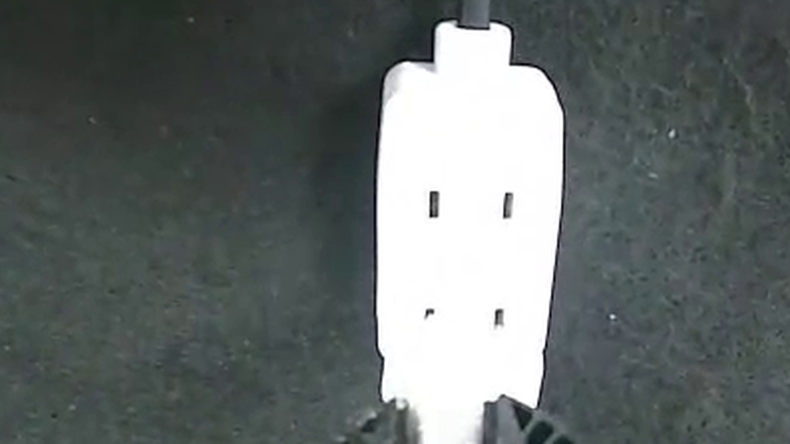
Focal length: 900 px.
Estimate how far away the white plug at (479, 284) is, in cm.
13.4
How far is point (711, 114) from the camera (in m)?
0.156
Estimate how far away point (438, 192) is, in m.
0.129
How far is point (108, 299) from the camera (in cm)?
16.4
